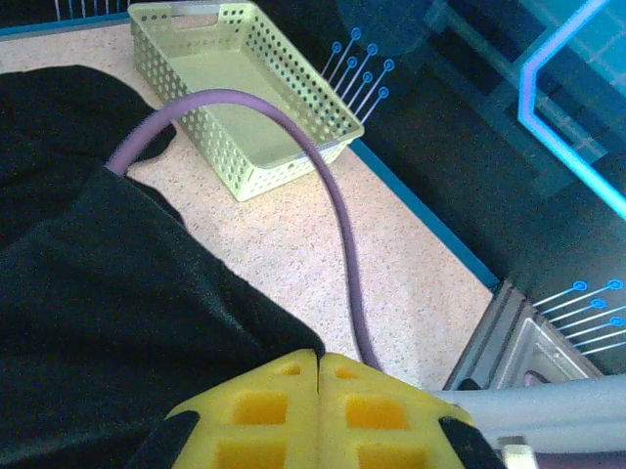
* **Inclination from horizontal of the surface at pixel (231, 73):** 1°
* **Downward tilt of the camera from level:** 50°
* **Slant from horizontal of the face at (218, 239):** 0°
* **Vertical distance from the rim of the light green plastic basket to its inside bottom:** 7.8 cm
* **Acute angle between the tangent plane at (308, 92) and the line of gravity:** 5°
